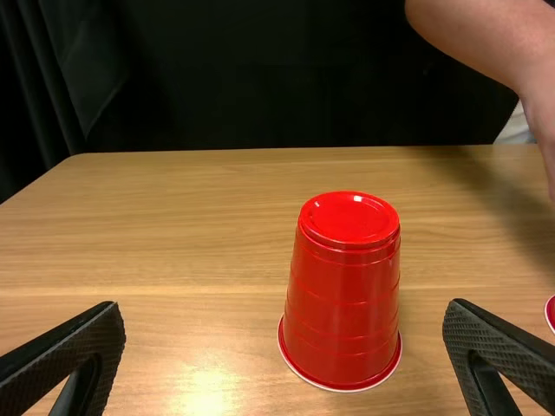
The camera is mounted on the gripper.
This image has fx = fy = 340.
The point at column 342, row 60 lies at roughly 58 centimeters from the camera.
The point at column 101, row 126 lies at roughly 65 centimeters from the camera.
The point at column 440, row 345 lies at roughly 26 centimeters from the camera.
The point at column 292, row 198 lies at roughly 45 centimeters from the camera.
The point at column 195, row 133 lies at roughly 65 centimeters from the camera.
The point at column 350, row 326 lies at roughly 20 centimeters from the camera.
